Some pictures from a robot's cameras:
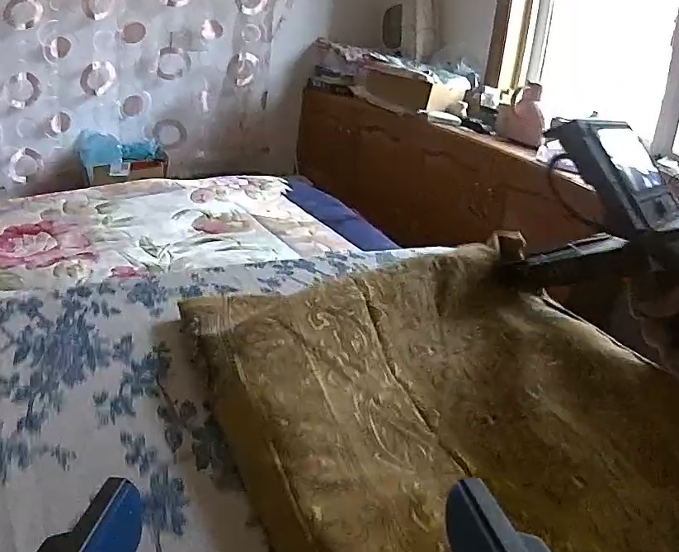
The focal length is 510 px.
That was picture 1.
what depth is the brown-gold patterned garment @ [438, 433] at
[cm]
about 24.6 centimeters
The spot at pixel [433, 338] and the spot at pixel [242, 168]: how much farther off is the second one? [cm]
about 197.8 centimeters
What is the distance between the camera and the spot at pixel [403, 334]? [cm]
about 31.8 centimeters
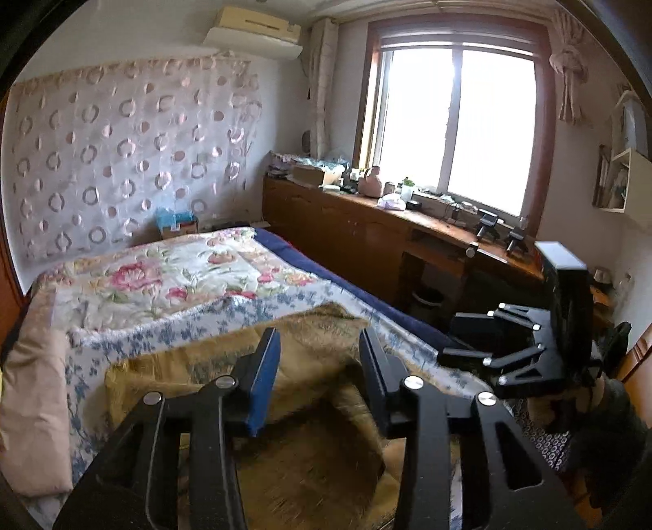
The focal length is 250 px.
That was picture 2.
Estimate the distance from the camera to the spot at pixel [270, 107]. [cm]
about 189.9 centimeters
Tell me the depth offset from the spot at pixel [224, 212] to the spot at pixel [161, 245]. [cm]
about -88.1 centimeters
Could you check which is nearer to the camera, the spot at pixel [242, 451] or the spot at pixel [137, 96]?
the spot at pixel [242, 451]
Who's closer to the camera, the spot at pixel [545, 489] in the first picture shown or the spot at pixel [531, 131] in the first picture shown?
the spot at pixel [545, 489] in the first picture shown
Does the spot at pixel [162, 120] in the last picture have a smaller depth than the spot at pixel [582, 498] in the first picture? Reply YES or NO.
NO
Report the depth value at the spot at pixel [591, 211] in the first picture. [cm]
about 136.8 centimeters
